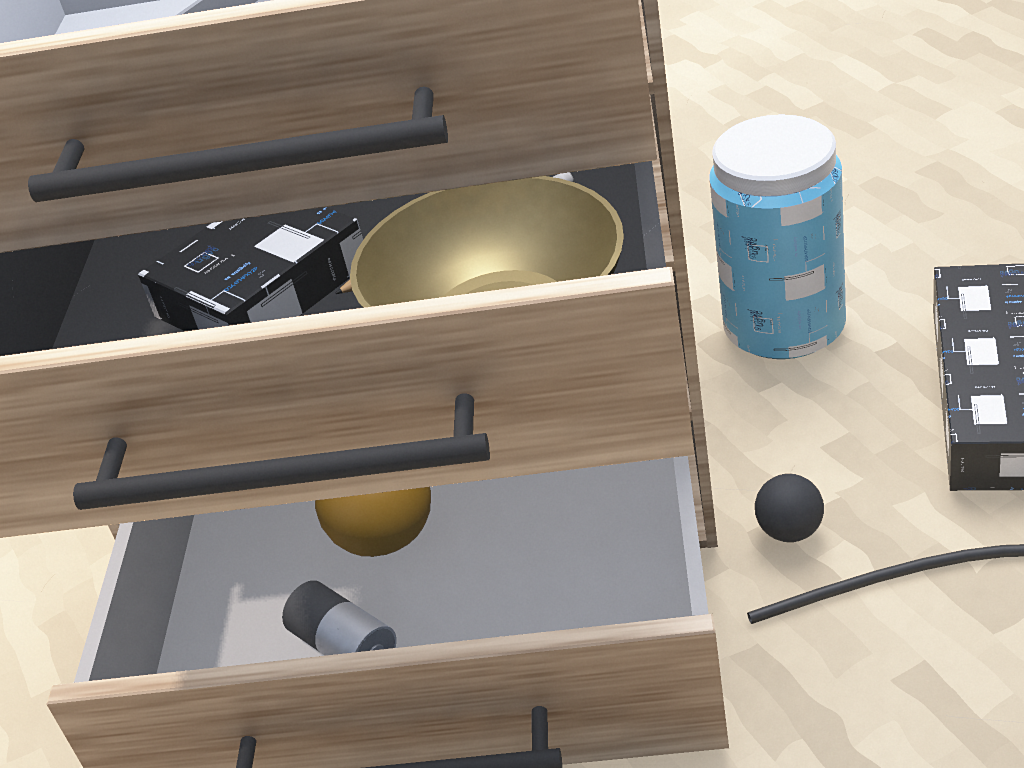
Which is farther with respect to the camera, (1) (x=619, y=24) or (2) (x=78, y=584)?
(2) (x=78, y=584)

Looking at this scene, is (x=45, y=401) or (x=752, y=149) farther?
(x=752, y=149)

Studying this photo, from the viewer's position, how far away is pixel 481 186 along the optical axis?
2.439 feet

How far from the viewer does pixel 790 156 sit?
2.988ft

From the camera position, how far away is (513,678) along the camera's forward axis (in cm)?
71.6

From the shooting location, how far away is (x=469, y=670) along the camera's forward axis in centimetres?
71.3

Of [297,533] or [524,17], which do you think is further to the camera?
[297,533]

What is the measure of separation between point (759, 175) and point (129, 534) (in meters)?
0.430

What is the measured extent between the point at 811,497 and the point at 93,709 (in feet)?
1.331

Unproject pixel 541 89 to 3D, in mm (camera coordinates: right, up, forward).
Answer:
(12, 120, 600)

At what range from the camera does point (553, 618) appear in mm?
836

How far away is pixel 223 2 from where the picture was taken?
78.4 cm

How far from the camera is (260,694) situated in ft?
2.377

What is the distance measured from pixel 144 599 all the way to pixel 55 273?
0.197 meters

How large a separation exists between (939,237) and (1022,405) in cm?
23.5

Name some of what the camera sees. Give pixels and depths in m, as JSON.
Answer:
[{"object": "battery", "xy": [333, 622], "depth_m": 0.818}, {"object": "ball", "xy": [789, 508], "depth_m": 0.837}]

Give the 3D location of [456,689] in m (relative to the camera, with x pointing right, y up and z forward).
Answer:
(-0.027, -0.150, 0.722)

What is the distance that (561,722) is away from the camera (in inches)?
29.06
